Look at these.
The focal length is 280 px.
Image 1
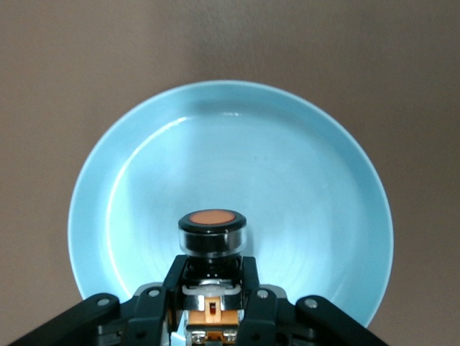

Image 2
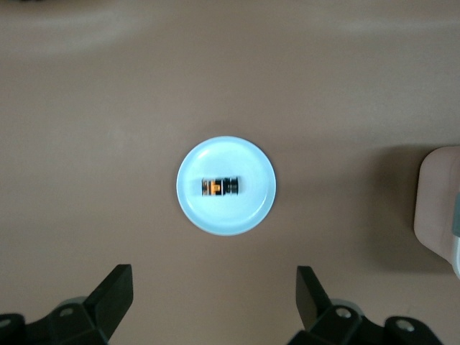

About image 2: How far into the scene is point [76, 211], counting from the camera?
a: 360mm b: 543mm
b

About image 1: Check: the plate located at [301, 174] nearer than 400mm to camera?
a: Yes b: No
a

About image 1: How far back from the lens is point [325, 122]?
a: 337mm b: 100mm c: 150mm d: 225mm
c

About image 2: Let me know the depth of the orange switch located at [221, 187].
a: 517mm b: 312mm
a

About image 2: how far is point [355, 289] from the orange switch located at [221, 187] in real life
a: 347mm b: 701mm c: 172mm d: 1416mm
a

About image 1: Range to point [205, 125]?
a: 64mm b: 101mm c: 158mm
c

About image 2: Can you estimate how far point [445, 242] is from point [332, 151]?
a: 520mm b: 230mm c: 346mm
b

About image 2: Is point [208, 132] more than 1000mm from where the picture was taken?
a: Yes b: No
b

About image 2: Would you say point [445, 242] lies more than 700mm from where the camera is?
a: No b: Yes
a

